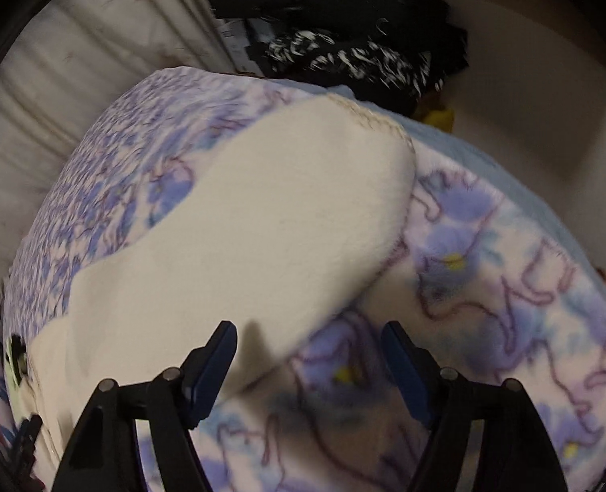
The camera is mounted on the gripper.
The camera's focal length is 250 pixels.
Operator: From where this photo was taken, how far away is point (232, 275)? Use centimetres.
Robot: About 15.5 centimetres from the camera.
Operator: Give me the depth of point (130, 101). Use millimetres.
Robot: Estimated at 524 millimetres.
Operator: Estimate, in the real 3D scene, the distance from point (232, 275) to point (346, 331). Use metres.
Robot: I get 0.081 metres.
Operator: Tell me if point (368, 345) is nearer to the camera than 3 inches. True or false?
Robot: false
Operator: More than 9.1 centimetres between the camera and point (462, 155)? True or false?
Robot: true
